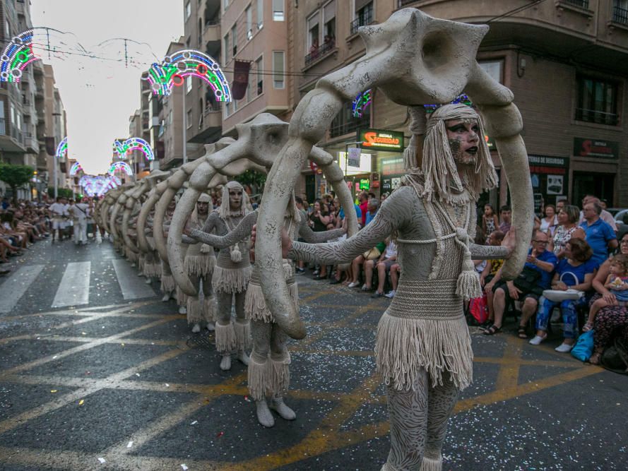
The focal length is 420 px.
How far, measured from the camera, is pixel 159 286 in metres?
9.16

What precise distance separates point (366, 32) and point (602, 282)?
481 centimetres

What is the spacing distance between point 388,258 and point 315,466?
5.65 meters

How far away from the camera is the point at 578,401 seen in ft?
12.5

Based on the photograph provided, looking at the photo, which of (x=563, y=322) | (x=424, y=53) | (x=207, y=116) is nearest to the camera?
(x=424, y=53)

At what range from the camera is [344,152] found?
16704 millimetres

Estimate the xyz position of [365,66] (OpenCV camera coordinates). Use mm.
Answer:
(221, -728, 1809)

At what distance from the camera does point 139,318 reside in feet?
21.8

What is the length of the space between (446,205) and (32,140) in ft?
167

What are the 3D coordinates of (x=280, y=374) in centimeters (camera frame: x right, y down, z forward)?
(-28, 115, 350)

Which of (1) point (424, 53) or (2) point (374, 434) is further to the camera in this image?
(2) point (374, 434)

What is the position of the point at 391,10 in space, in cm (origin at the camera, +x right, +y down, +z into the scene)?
(259, -752, 1406)

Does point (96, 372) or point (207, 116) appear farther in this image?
point (207, 116)

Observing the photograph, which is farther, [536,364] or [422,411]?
[536,364]

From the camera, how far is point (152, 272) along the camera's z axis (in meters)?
8.71

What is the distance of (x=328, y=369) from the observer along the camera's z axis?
14.8ft

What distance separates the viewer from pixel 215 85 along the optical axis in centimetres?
1328

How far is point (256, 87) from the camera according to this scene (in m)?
22.2

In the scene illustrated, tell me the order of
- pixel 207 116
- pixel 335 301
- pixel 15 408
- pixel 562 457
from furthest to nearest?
pixel 207 116 → pixel 335 301 → pixel 15 408 → pixel 562 457

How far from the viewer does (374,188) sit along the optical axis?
16.0 m

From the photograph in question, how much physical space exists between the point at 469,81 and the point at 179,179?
12.0ft

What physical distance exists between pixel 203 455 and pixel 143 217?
16.0 ft

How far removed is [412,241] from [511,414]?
2.34 m
